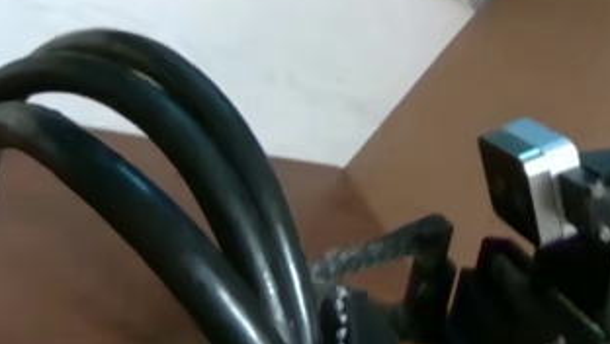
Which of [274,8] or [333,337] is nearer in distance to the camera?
[333,337]

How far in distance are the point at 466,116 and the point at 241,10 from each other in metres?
0.422

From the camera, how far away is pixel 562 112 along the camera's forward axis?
905mm

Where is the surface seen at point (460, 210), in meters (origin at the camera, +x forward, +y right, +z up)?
(0.998, 0.242, -0.057)

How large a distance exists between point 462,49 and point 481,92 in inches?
3.27

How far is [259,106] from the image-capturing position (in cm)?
92.0

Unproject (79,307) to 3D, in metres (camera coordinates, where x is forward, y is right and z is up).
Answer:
(0.583, -0.202, -0.120)

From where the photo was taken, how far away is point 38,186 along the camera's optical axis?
0.660 m

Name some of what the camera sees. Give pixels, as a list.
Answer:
- cables (169, 182)

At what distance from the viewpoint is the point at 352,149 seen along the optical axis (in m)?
1.125

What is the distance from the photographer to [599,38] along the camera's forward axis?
34.49 inches

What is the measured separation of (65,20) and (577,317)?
1.933ft

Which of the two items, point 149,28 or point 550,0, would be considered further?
point 550,0

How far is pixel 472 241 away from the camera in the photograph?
0.982m

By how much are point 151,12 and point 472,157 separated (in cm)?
54.3

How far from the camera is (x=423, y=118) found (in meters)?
1.056

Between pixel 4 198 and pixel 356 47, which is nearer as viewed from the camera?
pixel 4 198

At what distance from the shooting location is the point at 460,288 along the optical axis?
12.45 inches
